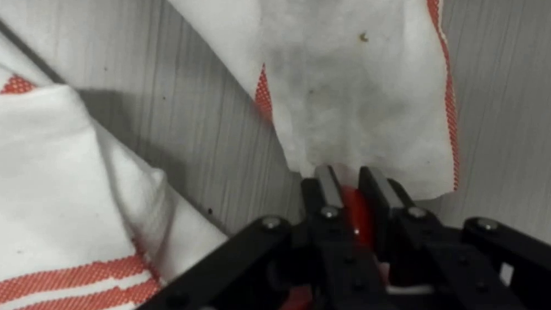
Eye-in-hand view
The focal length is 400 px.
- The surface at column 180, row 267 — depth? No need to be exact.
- From the viewpoint of this photo, the surface at column 180, row 267 is 0.19 meters away.
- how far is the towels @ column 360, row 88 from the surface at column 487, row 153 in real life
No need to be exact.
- A straight line from the surface at column 487, row 153 to the towels @ column 360, row 88 would be 0.14 meters long.
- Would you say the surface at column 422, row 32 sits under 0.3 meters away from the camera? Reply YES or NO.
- YES.
